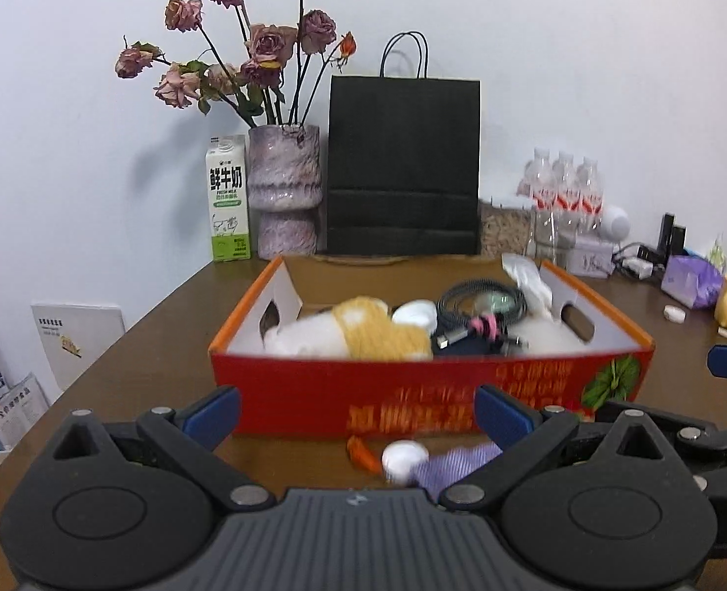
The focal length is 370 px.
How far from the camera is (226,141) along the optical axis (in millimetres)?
595

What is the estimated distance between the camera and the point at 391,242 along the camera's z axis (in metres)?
0.62

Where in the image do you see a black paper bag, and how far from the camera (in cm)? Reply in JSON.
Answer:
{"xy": [403, 164], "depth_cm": 57.6}

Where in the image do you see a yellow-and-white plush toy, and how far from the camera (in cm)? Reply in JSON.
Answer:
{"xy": [362, 333], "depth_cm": 28.9}

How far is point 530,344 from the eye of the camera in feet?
0.96

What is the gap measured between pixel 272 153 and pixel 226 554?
0.60 m

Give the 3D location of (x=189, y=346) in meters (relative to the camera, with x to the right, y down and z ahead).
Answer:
(-0.186, 0.054, 0.361)

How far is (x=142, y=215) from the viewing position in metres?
0.72

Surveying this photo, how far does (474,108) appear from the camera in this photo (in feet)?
1.72

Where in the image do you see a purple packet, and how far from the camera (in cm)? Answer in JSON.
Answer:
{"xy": [460, 465], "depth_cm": 19.9}

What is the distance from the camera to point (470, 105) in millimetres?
524

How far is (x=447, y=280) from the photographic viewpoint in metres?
0.43

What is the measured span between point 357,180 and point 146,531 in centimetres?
59.3

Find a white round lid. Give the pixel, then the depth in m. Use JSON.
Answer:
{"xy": [415, 314], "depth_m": 0.326}

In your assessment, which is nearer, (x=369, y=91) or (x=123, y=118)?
(x=369, y=91)

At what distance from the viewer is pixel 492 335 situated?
0.30m

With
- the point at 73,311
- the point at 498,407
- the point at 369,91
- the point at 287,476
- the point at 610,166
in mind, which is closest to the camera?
the point at 498,407

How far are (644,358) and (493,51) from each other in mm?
644

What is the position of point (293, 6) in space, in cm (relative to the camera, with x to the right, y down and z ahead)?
(-13.7, -57.6, 55.8)

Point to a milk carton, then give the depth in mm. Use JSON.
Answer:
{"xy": [227, 199], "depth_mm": 613}

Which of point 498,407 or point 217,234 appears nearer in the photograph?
point 498,407

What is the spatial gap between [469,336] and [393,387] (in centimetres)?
11.3

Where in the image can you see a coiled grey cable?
(480, 305)
